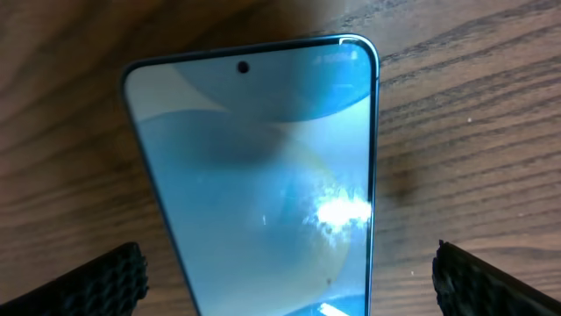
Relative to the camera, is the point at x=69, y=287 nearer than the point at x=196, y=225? Yes
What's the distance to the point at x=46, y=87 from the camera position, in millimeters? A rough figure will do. 91
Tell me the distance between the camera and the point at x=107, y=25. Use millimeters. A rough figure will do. 83
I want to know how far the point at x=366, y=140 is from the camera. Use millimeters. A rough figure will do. 90
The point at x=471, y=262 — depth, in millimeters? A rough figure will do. 80
